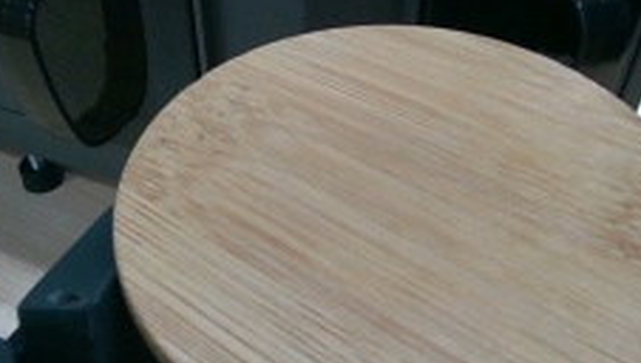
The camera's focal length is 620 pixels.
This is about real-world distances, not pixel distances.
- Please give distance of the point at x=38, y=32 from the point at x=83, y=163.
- 8.4 centimeters
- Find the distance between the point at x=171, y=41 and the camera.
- 17.2 centimeters
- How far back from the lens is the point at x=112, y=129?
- 19.5 centimeters
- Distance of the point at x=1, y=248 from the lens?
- 23.5 centimeters
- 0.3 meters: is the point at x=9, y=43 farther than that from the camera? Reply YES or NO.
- NO
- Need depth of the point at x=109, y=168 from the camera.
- 23.0 centimeters
